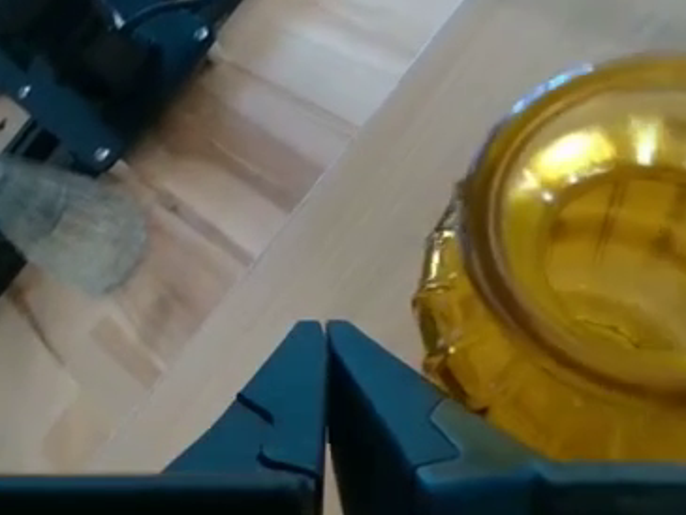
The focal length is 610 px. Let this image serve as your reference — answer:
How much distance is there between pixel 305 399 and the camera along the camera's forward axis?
0.243 ft

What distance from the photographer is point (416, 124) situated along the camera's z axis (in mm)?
197

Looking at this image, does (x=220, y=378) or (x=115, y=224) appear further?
(x=115, y=224)

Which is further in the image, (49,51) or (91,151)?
(91,151)

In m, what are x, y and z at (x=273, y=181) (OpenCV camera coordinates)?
(-0.044, -0.048, 0.379)

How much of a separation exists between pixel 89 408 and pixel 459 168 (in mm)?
281

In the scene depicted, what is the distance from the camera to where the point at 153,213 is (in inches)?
15.56

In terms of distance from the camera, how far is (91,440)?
1.152ft

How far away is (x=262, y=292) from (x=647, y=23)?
13.9cm

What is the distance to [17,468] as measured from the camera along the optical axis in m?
0.357

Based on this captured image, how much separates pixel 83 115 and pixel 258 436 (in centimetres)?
40.5

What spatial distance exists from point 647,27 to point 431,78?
62 mm

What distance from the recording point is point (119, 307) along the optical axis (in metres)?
0.377

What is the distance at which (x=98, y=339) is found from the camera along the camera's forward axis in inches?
14.70

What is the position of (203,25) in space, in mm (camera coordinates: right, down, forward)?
(-97, -161, 411)

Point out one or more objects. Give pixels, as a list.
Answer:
- round yellow glass vase [649, 279]

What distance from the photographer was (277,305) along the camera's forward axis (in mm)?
188

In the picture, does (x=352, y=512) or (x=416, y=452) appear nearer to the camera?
(x=416, y=452)
